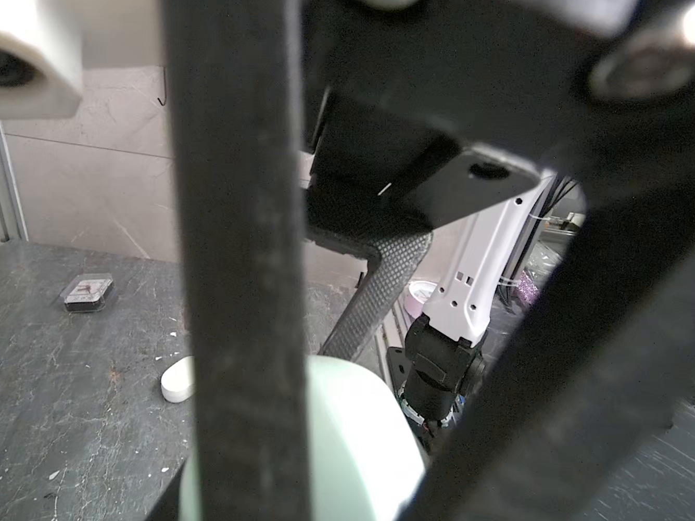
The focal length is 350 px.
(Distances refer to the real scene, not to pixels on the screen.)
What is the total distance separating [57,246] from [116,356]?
336 mm

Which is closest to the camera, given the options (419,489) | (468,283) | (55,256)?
(419,489)

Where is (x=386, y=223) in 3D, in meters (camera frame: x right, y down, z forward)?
(0.012, -0.012, 0.123)

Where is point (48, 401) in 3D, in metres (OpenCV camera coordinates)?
(-0.356, 0.156, 0.384)

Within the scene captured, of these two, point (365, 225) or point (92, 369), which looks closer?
point (365, 225)

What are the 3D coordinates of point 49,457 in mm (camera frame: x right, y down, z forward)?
(-311, 192, 340)

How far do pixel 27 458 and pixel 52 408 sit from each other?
0.055 metres

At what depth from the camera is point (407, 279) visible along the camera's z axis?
123 mm

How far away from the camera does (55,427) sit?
36.4 cm

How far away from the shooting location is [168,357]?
1.563ft

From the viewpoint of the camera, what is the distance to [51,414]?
1.225ft

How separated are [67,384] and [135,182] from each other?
37.6cm

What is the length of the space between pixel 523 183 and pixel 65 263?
2.467 feet

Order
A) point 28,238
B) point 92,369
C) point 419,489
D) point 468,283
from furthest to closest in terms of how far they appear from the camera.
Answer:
1. point 28,238
2. point 92,369
3. point 468,283
4. point 419,489

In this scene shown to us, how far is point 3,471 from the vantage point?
1.047 ft

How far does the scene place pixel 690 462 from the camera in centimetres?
54.1

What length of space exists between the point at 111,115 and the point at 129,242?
0.245 meters

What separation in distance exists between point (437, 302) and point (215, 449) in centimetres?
39.0

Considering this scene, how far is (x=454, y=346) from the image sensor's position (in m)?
0.408

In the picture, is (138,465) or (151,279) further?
(151,279)

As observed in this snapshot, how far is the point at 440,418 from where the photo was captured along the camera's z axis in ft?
1.537

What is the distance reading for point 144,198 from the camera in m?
0.653

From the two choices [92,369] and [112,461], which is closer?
[112,461]
